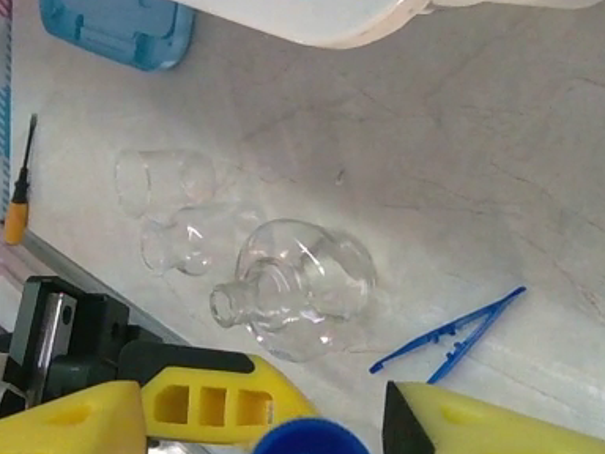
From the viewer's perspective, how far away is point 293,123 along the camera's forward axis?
0.386m

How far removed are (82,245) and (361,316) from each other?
1.156 ft

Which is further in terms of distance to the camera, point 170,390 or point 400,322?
point 400,322

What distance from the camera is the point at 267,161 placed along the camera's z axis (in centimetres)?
40.7

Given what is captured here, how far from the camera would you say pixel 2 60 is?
72.7 centimetres

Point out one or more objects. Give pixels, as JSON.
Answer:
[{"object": "round glass flask", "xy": [301, 290]}]

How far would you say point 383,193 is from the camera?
345mm

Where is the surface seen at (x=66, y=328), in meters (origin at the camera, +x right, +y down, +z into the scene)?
(-0.075, 0.033, 0.195)

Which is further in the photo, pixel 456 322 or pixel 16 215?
pixel 16 215

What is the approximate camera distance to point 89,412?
0.262 feet

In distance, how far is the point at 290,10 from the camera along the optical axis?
0.471ft

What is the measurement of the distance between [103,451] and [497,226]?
25.9cm

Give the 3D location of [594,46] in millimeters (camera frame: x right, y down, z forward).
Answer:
(121, -75, 261)

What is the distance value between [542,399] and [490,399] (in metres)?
0.026

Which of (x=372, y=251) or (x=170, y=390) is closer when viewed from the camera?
(x=170, y=390)

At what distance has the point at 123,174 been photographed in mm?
534

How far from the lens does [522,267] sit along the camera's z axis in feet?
0.974

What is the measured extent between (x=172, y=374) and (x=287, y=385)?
34 millimetres
